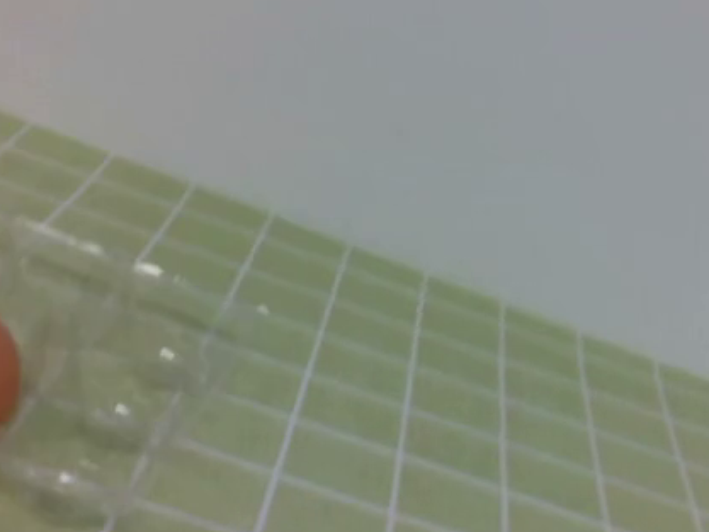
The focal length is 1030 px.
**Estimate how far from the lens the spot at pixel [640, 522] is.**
About 46.2 centimeters.

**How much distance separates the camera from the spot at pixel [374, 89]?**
About 59.1 centimeters.

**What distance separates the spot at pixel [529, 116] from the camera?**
About 58.4 centimeters.

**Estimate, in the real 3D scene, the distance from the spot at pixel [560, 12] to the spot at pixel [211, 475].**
About 31.9 centimeters.

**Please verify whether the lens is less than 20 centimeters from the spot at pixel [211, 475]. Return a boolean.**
False

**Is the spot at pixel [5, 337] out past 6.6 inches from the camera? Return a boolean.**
True

